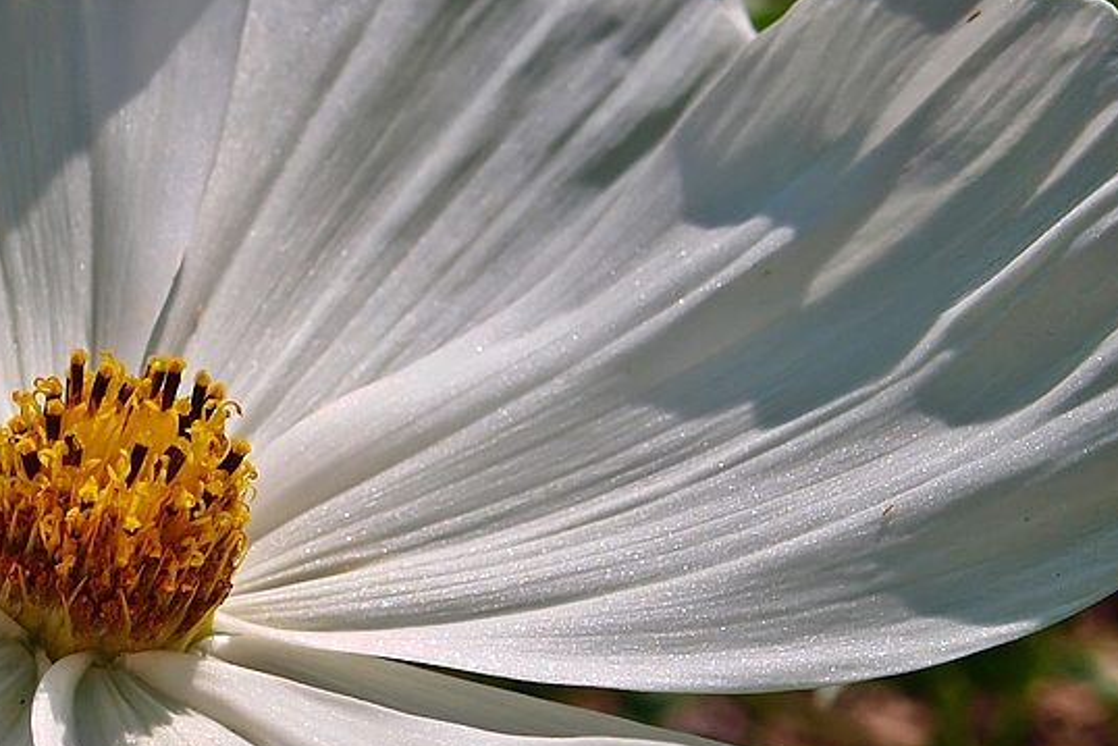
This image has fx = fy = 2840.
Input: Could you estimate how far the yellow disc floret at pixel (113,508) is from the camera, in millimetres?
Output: 103
